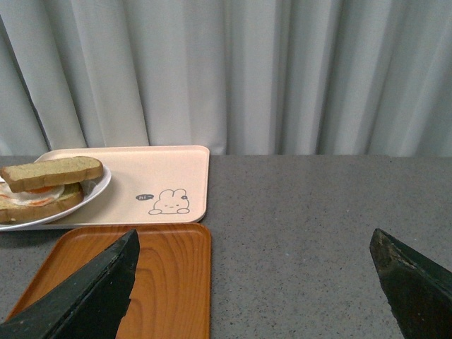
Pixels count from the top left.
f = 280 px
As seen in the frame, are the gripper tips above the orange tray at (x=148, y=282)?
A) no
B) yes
B) yes
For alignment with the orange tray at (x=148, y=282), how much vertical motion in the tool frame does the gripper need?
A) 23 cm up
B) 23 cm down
B) 23 cm down
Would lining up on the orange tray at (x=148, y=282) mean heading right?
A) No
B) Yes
A) No
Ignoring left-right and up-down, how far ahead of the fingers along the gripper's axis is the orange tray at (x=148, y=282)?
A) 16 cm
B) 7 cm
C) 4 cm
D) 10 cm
A) 16 cm
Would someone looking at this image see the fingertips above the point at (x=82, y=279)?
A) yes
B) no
A) yes
